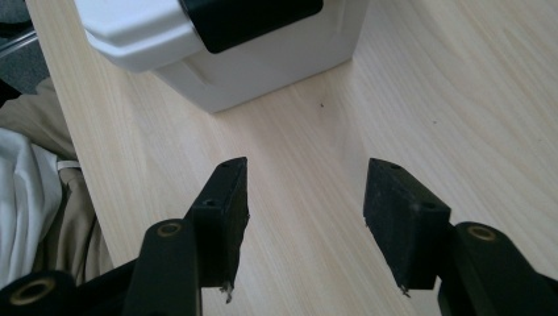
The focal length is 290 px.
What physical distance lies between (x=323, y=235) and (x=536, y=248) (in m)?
0.171

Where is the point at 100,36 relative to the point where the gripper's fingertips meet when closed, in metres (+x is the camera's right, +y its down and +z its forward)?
(-0.099, -0.068, 0.031)

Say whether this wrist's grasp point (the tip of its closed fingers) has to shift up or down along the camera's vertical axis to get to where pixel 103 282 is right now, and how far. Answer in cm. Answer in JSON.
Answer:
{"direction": "down", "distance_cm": 2.0}

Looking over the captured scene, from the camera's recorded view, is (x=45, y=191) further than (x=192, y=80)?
Yes

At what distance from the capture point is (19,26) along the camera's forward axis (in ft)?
3.566

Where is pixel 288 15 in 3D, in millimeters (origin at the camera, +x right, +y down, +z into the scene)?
(5, -75, 150)

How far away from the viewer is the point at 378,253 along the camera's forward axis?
0.243 meters

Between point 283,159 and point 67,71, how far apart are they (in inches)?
10.13

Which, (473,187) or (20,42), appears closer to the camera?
(473,187)

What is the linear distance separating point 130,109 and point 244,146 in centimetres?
12.7

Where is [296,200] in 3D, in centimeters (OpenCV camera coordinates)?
(1.6, 3.9, 25.8)

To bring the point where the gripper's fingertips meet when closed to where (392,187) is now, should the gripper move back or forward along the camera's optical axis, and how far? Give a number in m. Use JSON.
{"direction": "back", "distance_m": 0.031}

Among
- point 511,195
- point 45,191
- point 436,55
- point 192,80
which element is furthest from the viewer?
point 45,191

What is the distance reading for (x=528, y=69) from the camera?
25.4 cm

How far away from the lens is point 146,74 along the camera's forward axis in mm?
298

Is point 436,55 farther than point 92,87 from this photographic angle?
No

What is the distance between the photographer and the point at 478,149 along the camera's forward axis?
9.74 inches

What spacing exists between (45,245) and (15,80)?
111.4 centimetres

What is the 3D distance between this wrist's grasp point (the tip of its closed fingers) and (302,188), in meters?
0.149

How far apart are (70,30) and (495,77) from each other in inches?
17.30

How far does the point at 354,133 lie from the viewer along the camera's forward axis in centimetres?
26.2

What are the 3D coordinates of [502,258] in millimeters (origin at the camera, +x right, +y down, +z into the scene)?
(46, 21, 58)

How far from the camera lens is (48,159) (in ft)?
1.224

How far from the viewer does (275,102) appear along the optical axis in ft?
0.906

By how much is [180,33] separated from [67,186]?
33.8cm

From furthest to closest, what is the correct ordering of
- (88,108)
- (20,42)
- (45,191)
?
(20,42)
(45,191)
(88,108)

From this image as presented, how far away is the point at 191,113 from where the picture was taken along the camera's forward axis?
0.285 meters
